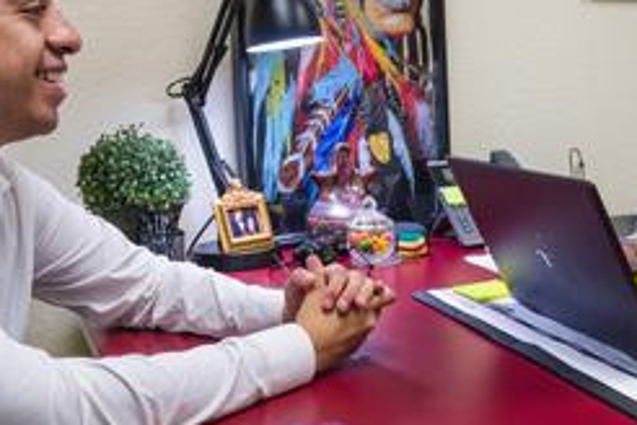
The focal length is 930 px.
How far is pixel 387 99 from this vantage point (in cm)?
195

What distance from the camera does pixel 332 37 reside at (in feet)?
6.25

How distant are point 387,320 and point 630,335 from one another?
38cm

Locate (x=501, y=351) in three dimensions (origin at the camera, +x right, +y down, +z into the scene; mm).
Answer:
(225, 170, 1132)

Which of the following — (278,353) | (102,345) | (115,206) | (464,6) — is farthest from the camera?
(464,6)

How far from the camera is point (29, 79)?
107cm

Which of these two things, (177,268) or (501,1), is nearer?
(177,268)

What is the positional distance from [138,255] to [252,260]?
0.35 meters

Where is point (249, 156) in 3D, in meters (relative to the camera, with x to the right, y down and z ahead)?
(-0.13, -0.11, 1.87)

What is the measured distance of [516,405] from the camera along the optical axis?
95 cm

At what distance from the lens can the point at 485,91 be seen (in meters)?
2.06

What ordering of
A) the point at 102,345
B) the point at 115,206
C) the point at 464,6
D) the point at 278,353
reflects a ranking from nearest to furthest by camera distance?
1. the point at 278,353
2. the point at 102,345
3. the point at 115,206
4. the point at 464,6

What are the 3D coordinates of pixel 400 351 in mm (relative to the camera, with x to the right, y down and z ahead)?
(104, 172, 1166)

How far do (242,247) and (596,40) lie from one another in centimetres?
103

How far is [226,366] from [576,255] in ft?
1.30

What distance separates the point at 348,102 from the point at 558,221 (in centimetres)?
98

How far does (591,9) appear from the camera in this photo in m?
2.12

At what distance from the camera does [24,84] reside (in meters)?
1.07

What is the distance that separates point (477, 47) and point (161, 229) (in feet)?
2.73

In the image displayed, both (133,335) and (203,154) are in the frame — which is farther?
(203,154)

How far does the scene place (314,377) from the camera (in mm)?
1073

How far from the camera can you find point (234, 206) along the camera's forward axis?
1.70 meters

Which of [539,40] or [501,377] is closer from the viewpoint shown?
[501,377]
